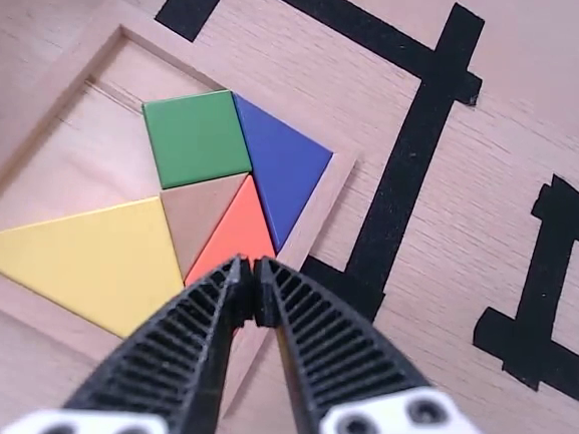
i need the depth for the dark blue triangle at [284, 166]
Answer: roughly 18.5 centimetres
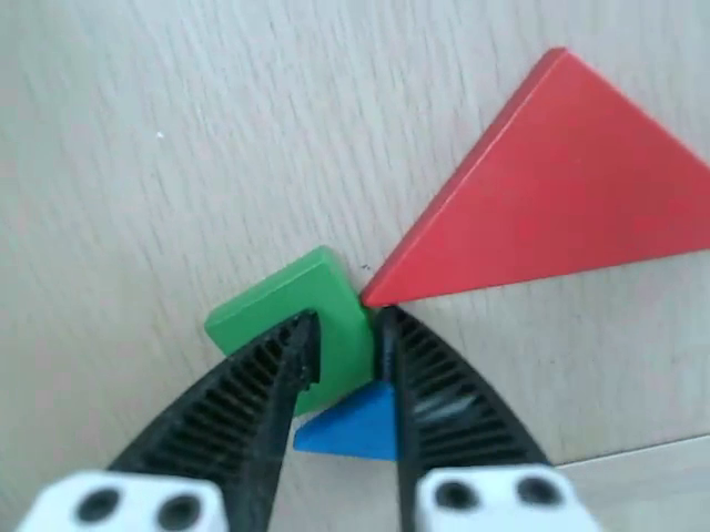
i need the depth for the red triangle at [555, 188]
Answer: roughly 11.0 centimetres
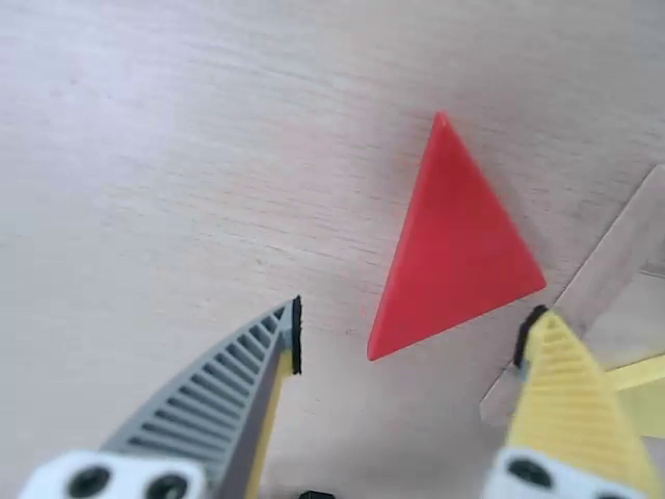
i need the depth for the red triangle at [453, 245]
Answer: roughly 14.5 centimetres
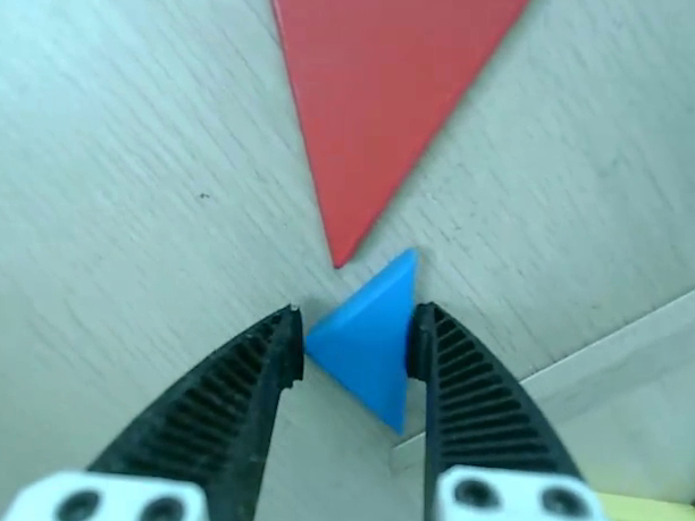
i need the depth for the small blue triangle at [366, 355]
Answer: roughly 11.9 centimetres
